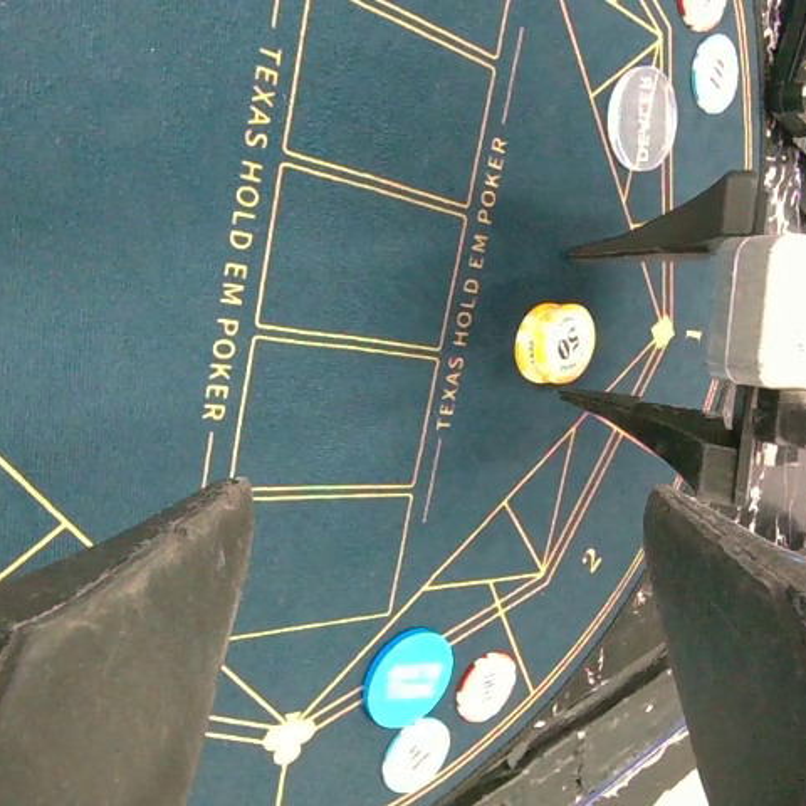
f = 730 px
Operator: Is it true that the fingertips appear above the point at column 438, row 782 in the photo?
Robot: yes
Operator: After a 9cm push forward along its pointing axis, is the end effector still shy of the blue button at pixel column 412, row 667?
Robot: no
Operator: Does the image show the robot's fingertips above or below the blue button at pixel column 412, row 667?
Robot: above
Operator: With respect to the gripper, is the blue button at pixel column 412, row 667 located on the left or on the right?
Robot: left
